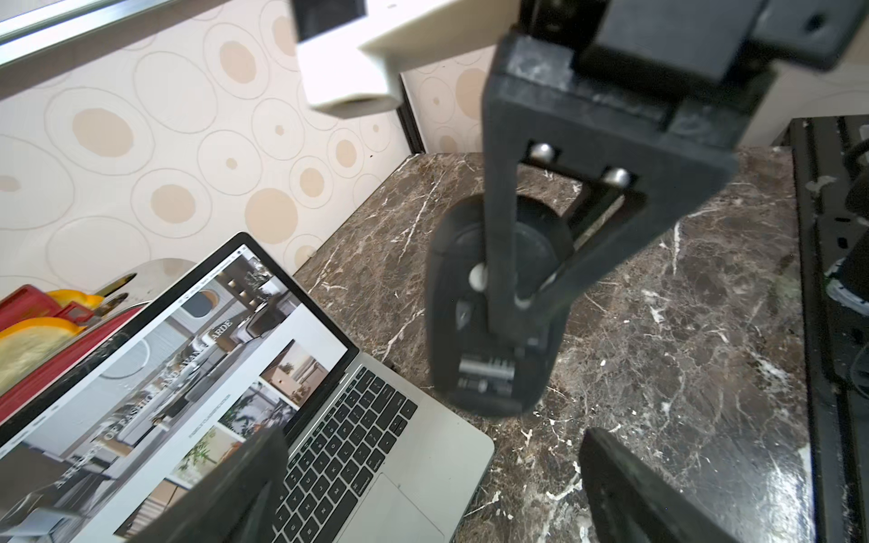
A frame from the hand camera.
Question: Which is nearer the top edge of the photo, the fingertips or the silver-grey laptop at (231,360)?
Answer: the silver-grey laptop at (231,360)

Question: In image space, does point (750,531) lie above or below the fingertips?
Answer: below

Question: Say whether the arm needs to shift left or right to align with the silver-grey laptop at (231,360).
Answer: left

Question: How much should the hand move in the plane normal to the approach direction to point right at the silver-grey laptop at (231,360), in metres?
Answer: left by 0.211 and down by 0.136

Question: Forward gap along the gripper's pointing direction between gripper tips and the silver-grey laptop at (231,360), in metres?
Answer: 0.185

